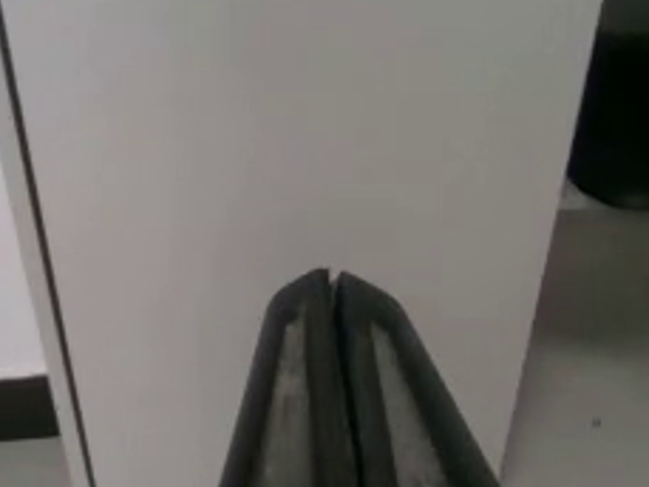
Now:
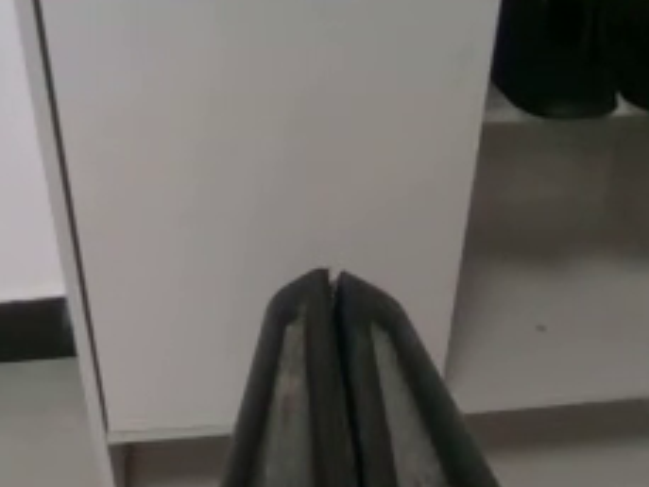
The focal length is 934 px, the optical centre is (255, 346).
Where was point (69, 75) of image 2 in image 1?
[54, 185]
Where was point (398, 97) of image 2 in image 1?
[453, 203]
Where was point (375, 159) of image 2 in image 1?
[423, 272]
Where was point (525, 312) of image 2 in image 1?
[579, 406]
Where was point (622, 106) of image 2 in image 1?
out of view
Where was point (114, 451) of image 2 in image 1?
out of view
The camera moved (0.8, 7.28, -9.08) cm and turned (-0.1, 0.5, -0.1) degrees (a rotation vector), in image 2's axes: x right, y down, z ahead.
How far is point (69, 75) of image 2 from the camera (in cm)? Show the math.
In image 1: (54, 185)
Lens distortion: small
With the camera's turn undone = (54, 185) rotated by (0.1, -0.5, 0.1) degrees = (46, 183)
Shift in y = 183 - 75 = 108 px
Pixels from centre = 183 - 346 = -163 px
Depth = (focal length * move down - pixels from centre * move ahead) / shift = (934 * 7.28 - (-163) * (-9.08)) / 108 = (6799.52 - 1480.04) / 108 = 5319.48 / 108 = 49.3 cm
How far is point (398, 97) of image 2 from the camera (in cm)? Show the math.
In image 1: (453, 203)
Lens distortion: small
With the camera's turn undone = (453, 203) rotated by (0.1, -0.5, 0.1) degrees = (445, 202)
Shift in y = 202 - 97 = 105 px
Pixels from centre = 202 - 346 = -144 px
Depth = (focal length * move down - pixels from centre * move ahead) / shift = (934 * 7.28 - (-144) * (-9.08)) / 105 = (6799.52 - 1307.52) / 105 = 5492 / 105 = 52.3 cm
